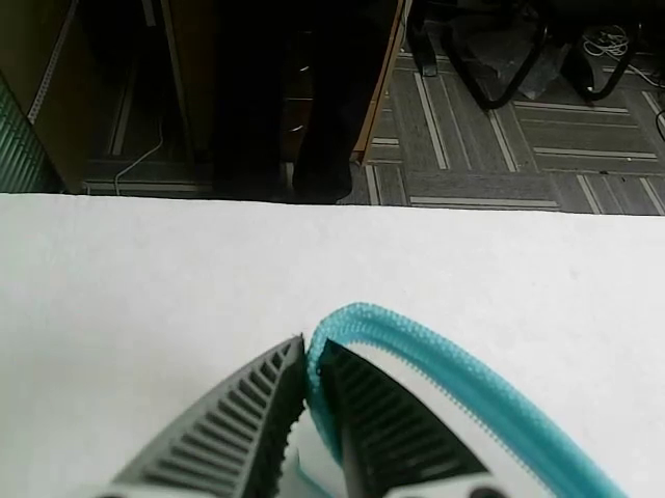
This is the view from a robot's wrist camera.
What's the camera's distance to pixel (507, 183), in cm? approximately 151.0 cm
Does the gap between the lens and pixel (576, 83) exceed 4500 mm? no
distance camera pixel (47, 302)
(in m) approximately 0.296 m
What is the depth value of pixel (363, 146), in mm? approximately 1422 mm
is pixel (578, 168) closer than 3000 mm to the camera yes
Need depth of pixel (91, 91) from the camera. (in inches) approximately 51.8 in
